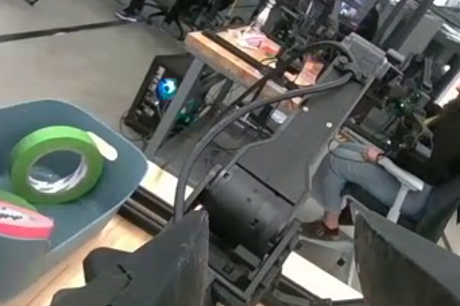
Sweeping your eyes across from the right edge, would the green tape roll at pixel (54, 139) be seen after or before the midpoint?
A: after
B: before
A
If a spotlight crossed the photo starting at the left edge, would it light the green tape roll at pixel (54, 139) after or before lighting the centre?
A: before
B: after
A
